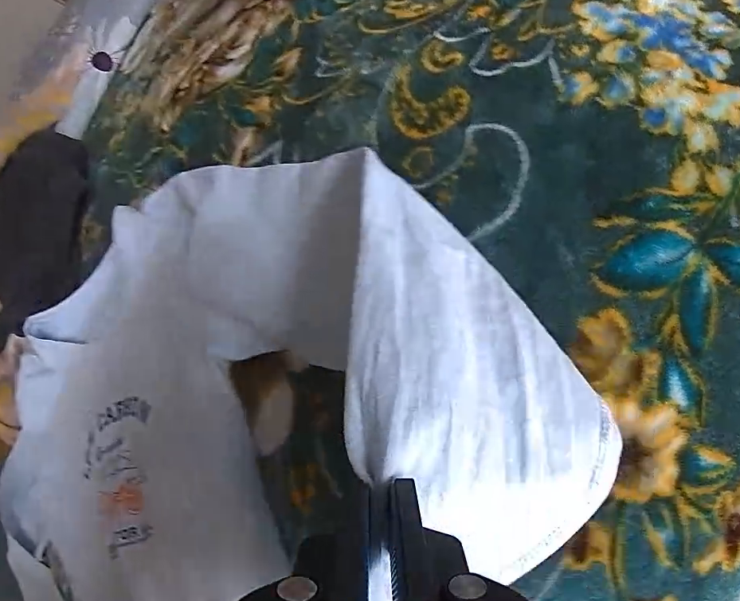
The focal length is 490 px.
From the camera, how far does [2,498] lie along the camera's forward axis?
391 mm

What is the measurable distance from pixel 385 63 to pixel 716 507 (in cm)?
28.1

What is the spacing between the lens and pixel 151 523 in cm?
28.0

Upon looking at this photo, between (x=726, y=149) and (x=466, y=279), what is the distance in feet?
0.444

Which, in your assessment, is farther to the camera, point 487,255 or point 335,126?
point 335,126

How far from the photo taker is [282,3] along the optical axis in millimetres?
368

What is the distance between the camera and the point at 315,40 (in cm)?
31.7

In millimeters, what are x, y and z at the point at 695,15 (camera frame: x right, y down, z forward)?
(164, -155, 178)

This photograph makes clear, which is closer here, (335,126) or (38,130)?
(335,126)

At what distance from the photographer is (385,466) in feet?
0.409

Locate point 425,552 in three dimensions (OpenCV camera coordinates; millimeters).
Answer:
(11, 49, 87)

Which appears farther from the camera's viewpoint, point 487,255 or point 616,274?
point 487,255

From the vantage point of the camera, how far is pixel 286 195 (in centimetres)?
26.2

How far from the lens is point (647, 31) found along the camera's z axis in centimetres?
19.1

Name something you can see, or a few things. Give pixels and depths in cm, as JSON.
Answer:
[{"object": "bedspread", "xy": [651, 138], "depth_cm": 18.1}]

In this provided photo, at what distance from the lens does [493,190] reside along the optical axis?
8.36 inches

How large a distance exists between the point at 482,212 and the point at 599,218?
5.2 centimetres

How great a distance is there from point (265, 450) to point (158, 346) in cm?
12.4
